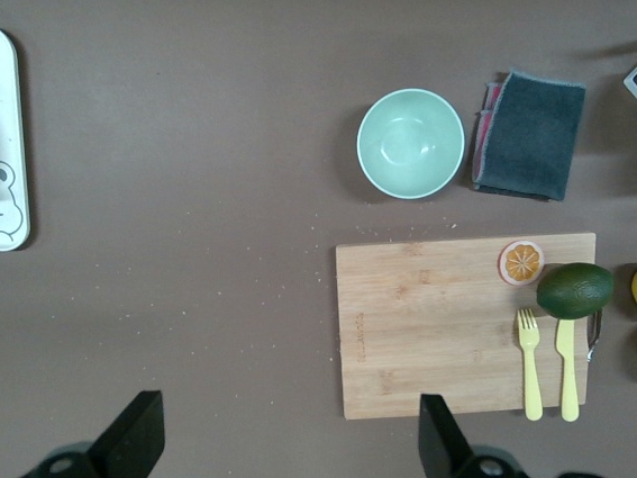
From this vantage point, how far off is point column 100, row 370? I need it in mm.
584mm.
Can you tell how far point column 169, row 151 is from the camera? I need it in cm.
53.7cm.
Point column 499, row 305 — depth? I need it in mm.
550mm.
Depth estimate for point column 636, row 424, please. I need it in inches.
23.3in.
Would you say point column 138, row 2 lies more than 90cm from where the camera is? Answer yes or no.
No.
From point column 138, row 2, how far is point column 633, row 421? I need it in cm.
84.0cm.
